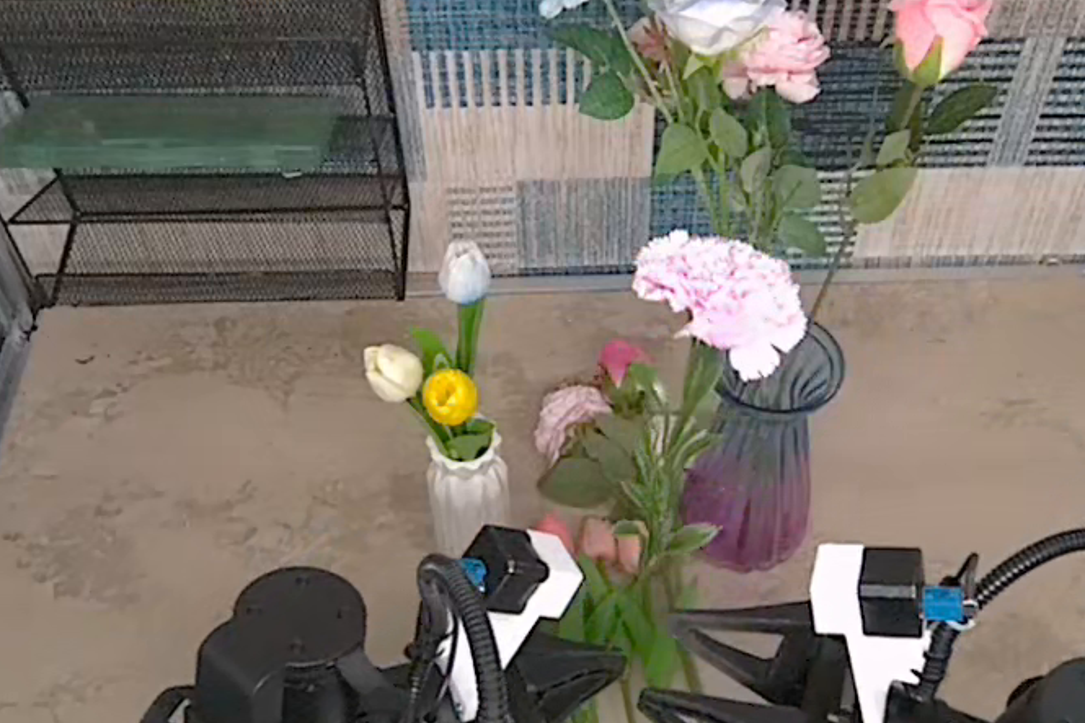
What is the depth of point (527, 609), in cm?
57.5
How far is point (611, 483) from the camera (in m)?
1.038
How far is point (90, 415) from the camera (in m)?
1.140
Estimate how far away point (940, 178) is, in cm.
120.2
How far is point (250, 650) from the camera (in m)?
0.513
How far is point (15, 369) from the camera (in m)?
1.233
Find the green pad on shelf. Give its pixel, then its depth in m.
(46, 133), 1.001 m
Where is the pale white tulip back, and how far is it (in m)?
(464, 273), 0.814 m
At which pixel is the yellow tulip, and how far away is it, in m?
(451, 397), 0.737 m
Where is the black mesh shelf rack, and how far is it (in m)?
(137, 111), 1.088 m
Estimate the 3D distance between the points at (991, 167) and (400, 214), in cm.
56.7
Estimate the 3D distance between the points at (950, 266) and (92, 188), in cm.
85.2
